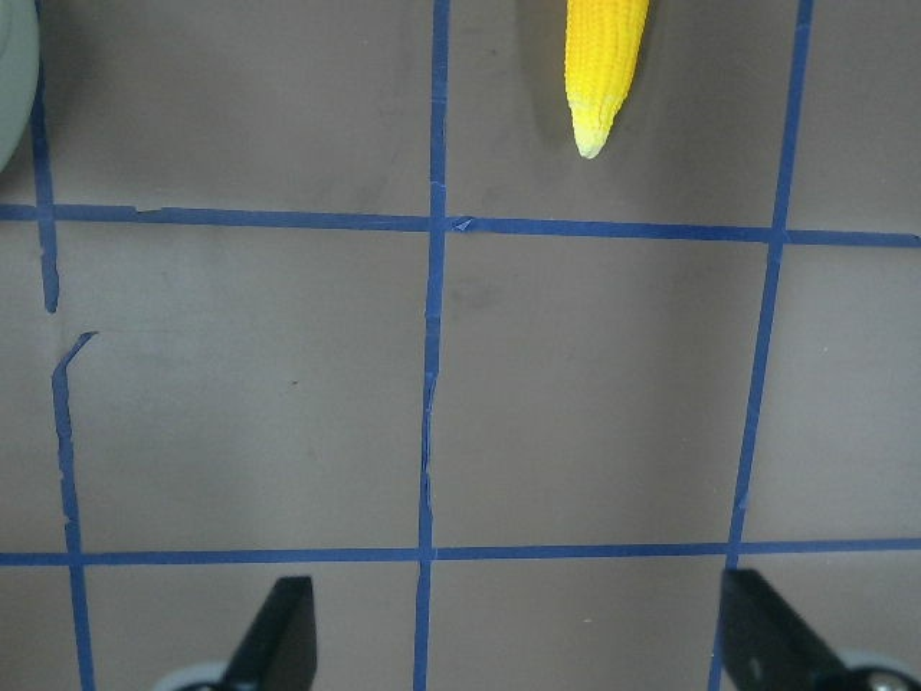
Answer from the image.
<question>The corn: left or right of the hand?</question>
<answer>right</answer>
<question>How far is the corn in front of your fingers, counting only the direction they point? Use centimetres.</question>
<answer>24.7</answer>
